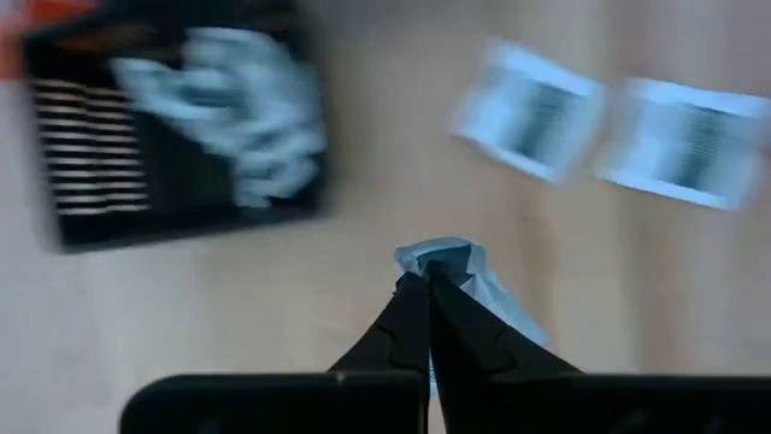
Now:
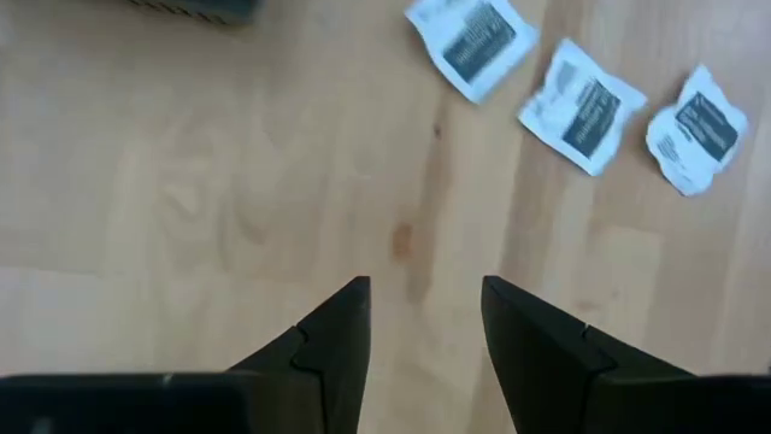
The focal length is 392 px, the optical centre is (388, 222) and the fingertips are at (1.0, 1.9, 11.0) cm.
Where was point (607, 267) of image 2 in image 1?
out of view
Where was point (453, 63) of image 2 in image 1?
[521, 149]
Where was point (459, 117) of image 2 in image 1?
[542, 197]
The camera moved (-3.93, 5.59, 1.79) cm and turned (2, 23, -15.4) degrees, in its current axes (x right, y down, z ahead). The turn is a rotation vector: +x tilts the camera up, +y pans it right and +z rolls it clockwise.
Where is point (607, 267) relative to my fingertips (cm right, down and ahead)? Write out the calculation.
Same point in image 1: out of view, so can't triangulate
Estimated depth ≈ 20.9 cm
Right of the camera = (x - centre x) × depth / focal length = (607 - 388) × 20.9 / 392 = 11.7 cm
Down from the camera = (y - centre y) × depth / focal length = (267 - 222) × 20.9 / 392 = 2.4 cm
From the fingertips = (right, down, depth) - fingertips = (11.7, 2.4, 20.9) - (1.0, 1.9, 11.0) = (10.7, 0.5, 9.9) cm
Is that point where the fingertips would close? no
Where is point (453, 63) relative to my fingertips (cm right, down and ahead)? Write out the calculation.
Same point in image 1: (521, 149)
Lens distortion: small
Without the rotation = (521, 149) rotated by (-2, -23, 15.4) degrees = (372, 182)
Parallax in y = 182 - 63 = 119 px
Pixels from centre = 182 - 222 = -40 px
Depth = (focal length × move down - pixels from centre × move ahead) / parallax = (392 × 5.59 - (-40) × 1.79) / 119 = (2191.28 - (-71.6)) / 119 = 2262.88 / 119 = 19.0 cm
Right of the camera = (x - centre x) × depth / focal length = (453 - 388) × 19.0 / 392 = 3.2 cm
Down from the camera = (y - centre y) × depth / focal length = (63 - 222) × 19.0 / 392 = -7.7 cm
From the fingertips = (right, down, depth) - fingertips = (3.2, -7.7, 19.0) - (1.0, 1.9, 11.0) = (2.2, -9.6, 8.0) cm
Is that point where the fingertips would close? no
